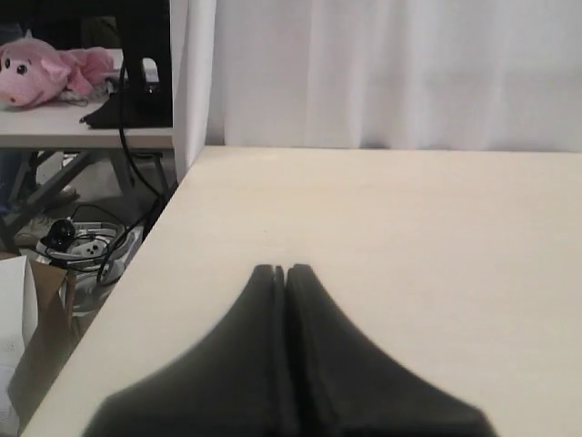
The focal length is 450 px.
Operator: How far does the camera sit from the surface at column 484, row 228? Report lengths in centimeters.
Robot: From the viewpoint of this photo, the surface at column 484, row 228 is 50.4 centimeters away.
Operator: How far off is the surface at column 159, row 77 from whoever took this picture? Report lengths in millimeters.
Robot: The distance from the camera to the surface at column 159, row 77 is 866 millimeters.
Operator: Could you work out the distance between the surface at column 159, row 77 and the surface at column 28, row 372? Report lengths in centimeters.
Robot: In the real scene, the surface at column 159, row 77 and the surface at column 28, row 372 are separated by 56.2 centimeters, point to point.
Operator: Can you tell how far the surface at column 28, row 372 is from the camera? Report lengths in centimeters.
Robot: From where the picture was taken, the surface at column 28, row 372 is about 74.3 centimeters away.
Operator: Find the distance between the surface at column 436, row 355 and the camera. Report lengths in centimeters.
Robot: Looking through the camera, the surface at column 436, row 355 is about 35.4 centimeters away.
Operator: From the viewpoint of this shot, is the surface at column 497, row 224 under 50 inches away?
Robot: Yep.
